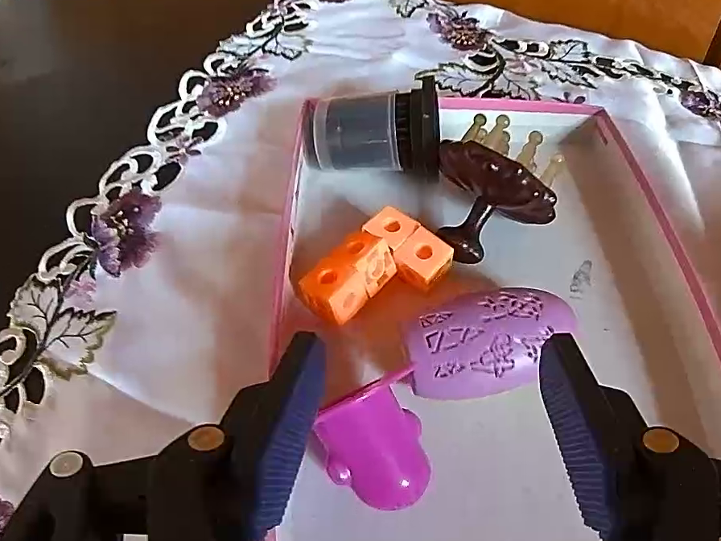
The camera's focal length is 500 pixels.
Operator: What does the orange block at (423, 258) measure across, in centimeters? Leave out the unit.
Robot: 2.3
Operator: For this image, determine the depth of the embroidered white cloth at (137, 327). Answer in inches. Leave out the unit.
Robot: 7.9
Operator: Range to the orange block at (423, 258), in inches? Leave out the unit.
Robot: 8.7
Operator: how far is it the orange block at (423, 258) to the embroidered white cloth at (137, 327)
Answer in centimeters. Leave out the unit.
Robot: 14.2
